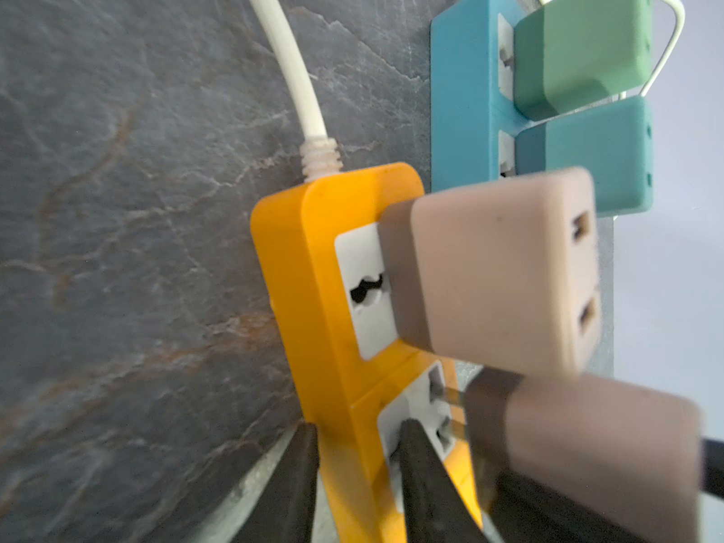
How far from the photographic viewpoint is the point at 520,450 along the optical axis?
7.6 centimetres

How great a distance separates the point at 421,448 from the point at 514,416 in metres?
0.024

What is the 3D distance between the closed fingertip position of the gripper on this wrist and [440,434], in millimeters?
36

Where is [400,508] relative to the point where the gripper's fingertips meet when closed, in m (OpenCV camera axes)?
(0.016, 0.019, 0.001)

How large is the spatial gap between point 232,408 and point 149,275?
4.3 centimetres

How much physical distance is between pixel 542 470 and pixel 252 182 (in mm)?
106

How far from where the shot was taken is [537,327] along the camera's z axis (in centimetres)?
6.3

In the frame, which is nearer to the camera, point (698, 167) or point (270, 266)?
point (270, 266)

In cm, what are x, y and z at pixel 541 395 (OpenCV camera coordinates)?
(4.4, 2.8, 7.7)

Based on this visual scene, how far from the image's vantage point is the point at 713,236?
1.342 ft

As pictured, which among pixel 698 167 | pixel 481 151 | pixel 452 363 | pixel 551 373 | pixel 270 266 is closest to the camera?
pixel 551 373

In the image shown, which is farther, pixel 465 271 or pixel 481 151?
pixel 481 151

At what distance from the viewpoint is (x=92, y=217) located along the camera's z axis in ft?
0.227

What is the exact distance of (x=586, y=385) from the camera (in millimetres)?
77

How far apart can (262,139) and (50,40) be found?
49mm

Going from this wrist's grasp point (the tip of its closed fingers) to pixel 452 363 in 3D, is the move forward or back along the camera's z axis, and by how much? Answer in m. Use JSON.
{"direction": "forward", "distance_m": 0.020}

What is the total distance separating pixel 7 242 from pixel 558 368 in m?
0.115

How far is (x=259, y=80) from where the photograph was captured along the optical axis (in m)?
0.095

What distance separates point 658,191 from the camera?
0.443 metres

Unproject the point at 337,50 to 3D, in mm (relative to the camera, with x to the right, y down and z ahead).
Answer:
(-10, -80, 116)

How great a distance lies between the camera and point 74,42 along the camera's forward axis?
6.6cm

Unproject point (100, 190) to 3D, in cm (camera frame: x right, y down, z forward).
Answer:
(-6.2, -1.8, 7.0)

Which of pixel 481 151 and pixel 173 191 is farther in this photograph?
pixel 481 151

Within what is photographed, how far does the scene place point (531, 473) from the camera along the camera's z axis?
0.247 ft

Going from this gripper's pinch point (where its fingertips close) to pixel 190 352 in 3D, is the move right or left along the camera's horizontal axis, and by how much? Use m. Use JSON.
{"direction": "left", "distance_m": 0.044}

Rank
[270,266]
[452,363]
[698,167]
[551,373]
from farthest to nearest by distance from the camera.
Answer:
[698,167] → [452,363] → [270,266] → [551,373]

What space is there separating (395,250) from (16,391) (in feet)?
0.291
